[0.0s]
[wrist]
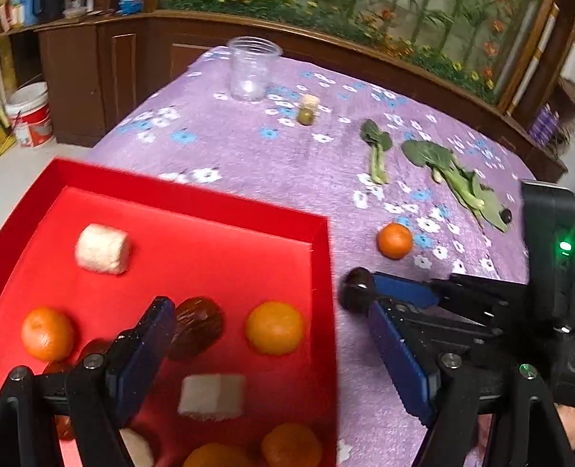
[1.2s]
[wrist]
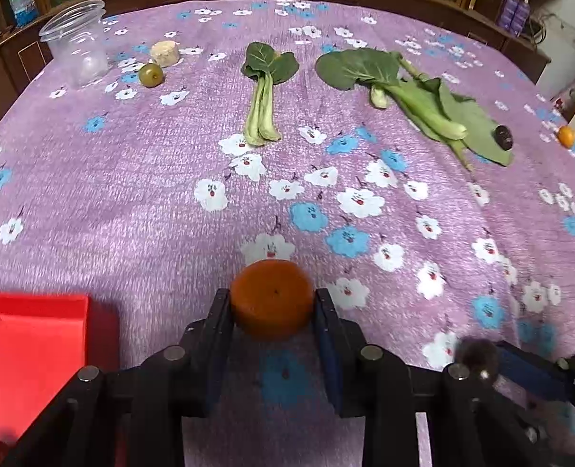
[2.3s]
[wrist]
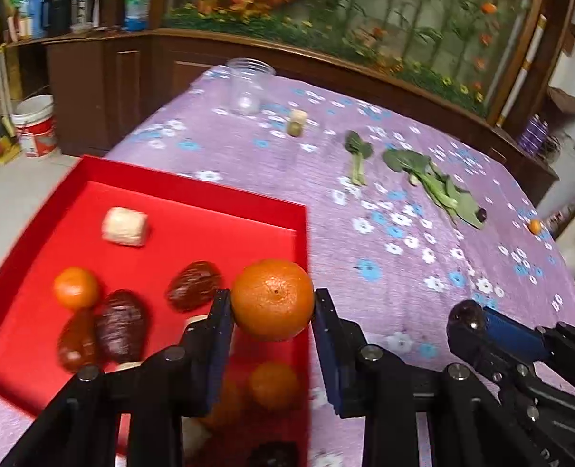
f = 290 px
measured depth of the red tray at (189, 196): 26.7 cm.
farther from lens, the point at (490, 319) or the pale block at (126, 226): The pale block at (126, 226).
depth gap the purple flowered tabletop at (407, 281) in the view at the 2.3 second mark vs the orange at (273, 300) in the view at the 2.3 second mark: 18.5 cm.
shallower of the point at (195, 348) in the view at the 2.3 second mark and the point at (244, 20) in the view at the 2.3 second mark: The point at (195, 348) in the view at the 2.3 second mark.
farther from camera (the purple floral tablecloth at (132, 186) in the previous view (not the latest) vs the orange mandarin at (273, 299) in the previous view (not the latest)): The purple floral tablecloth.
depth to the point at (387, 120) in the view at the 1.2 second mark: 21.8 cm.
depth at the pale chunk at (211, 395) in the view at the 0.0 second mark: 12.4 cm.
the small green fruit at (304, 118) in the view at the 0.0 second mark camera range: 37.5 cm.
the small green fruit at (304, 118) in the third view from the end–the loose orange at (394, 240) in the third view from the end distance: 21.9 cm.
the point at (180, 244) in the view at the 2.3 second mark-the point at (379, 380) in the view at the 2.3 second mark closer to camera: The point at (379, 380) in the view at the 2.3 second mark.
